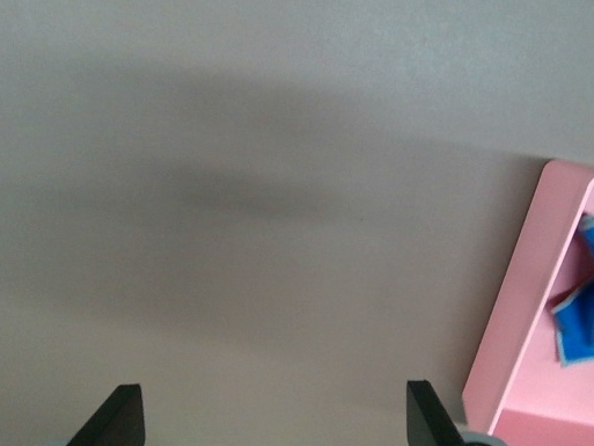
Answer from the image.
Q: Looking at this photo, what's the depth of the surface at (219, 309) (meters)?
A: Roughly 0.526 m from the viewpoint.
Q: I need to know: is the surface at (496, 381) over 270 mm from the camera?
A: Yes
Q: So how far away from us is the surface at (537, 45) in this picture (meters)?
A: Around 0.399 m.
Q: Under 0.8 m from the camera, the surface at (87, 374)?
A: Yes
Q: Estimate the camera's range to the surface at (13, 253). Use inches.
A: 20.9 in, roughly.
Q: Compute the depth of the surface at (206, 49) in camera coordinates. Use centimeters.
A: Its depth is about 43.1 cm.
